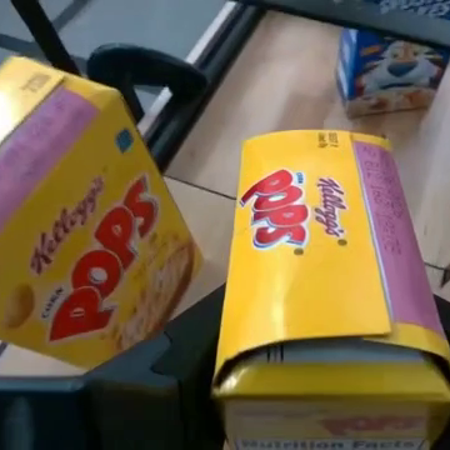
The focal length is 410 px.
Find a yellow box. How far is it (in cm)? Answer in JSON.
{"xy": [43, 255], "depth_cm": 10.9}
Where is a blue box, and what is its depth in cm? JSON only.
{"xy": [390, 69], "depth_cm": 28.9}
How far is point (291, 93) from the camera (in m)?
0.344
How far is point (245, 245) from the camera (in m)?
0.083
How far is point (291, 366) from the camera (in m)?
0.066
